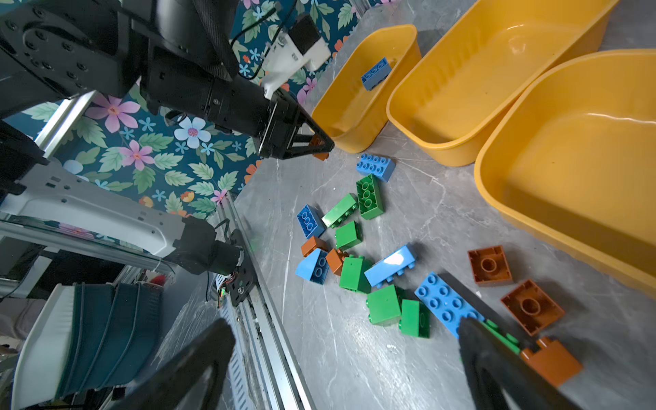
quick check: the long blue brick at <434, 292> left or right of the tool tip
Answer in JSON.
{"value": "right"}
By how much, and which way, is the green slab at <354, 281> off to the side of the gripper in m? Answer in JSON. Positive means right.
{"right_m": 0.019}
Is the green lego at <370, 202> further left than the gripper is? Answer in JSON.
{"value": false}
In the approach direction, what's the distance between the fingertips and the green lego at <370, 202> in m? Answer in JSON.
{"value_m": 0.251}
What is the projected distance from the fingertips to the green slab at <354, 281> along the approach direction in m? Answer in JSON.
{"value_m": 0.160}
